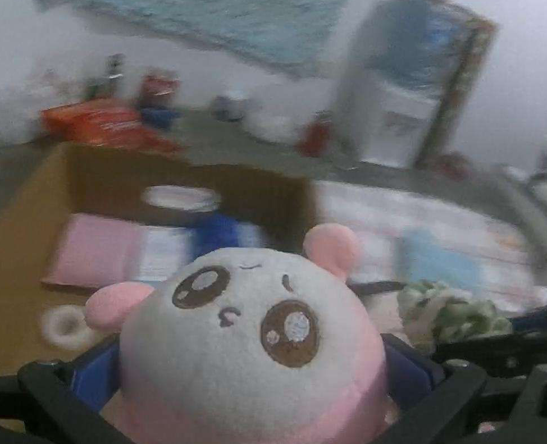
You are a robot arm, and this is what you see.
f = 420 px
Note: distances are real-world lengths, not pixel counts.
The spot at pixel (26, 40) and the spot at pixel (343, 178) are 143 centimeters apart.
The spot at pixel (345, 64) has a depth from the camera of 182 centimeters.
The camera sees the spot at pixel (303, 112) at a depth of 186 centimeters.
The 3D distance between the spot at pixel (345, 64) and the spot at pixel (500, 37) comes to 80 centimeters.
The spot at pixel (270, 109) has a depth from the camera of 178 centimeters.
